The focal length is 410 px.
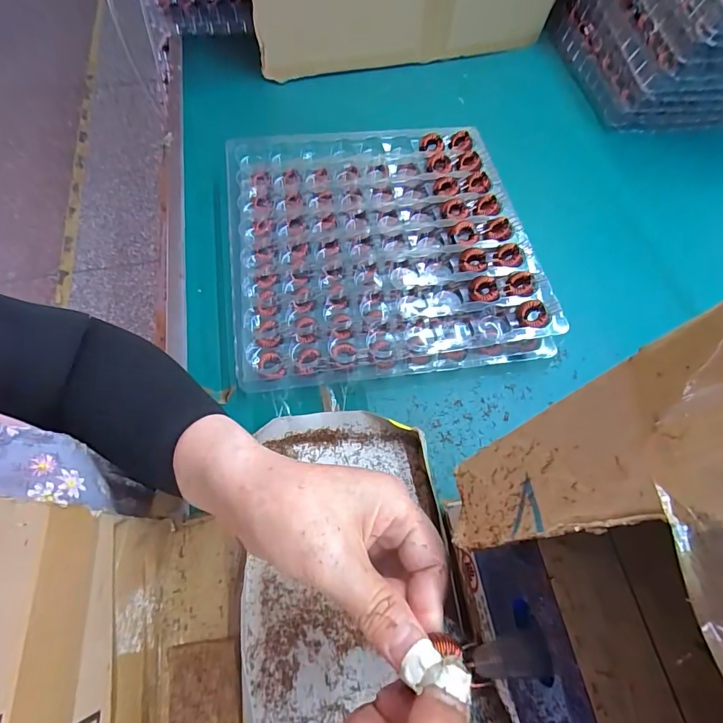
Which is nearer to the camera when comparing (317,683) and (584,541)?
(584,541)

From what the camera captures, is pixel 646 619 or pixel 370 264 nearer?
pixel 646 619

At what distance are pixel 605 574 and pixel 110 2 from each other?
0.933 meters

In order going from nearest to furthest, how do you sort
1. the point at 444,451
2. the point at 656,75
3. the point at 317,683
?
the point at 317,683
the point at 444,451
the point at 656,75

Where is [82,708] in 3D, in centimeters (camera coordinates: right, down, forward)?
(-13.3, 16.5, 19.6)

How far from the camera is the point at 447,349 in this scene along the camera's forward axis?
375 millimetres

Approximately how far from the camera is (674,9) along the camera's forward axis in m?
0.460

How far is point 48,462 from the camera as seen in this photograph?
238 millimetres

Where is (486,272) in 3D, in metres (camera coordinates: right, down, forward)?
(0.116, -0.083, 0.382)

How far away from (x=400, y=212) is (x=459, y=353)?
0.163 meters

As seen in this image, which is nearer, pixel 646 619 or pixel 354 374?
pixel 646 619

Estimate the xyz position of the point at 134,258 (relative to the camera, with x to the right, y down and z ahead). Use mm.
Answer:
(-741, -337, 1340)

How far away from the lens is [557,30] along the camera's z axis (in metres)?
0.639

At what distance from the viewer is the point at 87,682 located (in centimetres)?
20.1

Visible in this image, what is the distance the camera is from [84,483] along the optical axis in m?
0.258

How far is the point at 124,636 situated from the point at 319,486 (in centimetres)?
15.6

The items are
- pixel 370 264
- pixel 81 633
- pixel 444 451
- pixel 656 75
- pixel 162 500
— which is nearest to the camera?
pixel 81 633

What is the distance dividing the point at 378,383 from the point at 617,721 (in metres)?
0.271

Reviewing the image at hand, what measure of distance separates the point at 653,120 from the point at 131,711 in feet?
2.604

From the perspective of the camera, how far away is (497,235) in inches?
15.86

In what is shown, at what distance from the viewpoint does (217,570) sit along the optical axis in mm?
303

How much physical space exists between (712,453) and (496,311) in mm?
273

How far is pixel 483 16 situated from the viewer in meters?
0.850
